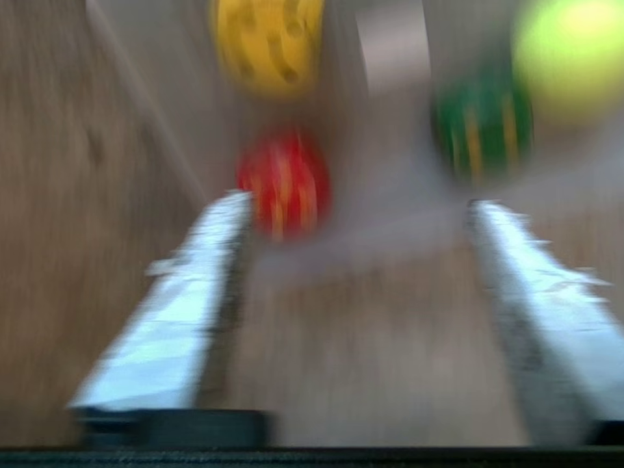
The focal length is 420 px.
As the crow flies, the tennis ball at (580, 55) to the green die at (482, 129) is 2.3 inches.
As the crow flies, the surface at (507, 58) to the red die at (285, 182) is 6.3 inches.
As the crow flies, the yellow die at (268, 43) to the surface at (486, 154) is 5.4 inches.
As the crow flies, the surface at (136, 175) to the surface at (203, 79) is 3.5 inches.
As the crow flies, the surface at (244, 148) to the surface at (515, 68) is 6.9 inches.
The camera sees the surface at (136, 175) at a depth of 12.1 inches.
Of the yellow die at (268, 43) and the red die at (285, 182), the one nearer the lens is the yellow die.
The nearer to the camera, of the tennis ball at (580, 55) and the surface at (203, 79), is the tennis ball at (580, 55).
